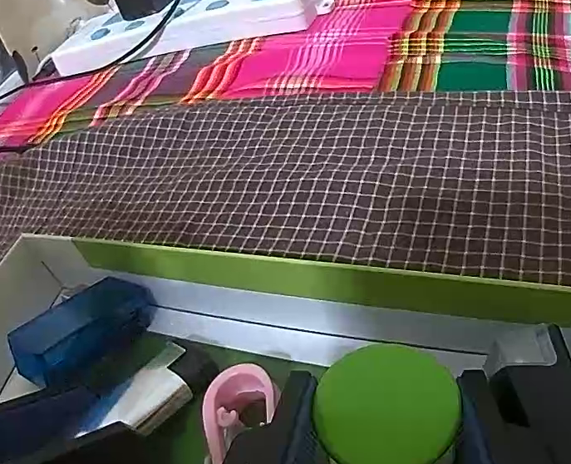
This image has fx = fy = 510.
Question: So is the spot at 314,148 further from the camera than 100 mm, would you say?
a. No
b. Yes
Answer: b. Yes

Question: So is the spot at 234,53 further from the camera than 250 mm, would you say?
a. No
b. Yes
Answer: b. Yes

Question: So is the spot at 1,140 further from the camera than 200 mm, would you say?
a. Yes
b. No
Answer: a. Yes

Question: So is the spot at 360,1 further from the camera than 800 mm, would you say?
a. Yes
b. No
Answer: b. No

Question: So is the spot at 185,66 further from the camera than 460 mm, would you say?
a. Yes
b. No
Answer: b. No

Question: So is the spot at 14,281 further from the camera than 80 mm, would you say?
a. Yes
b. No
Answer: a. Yes

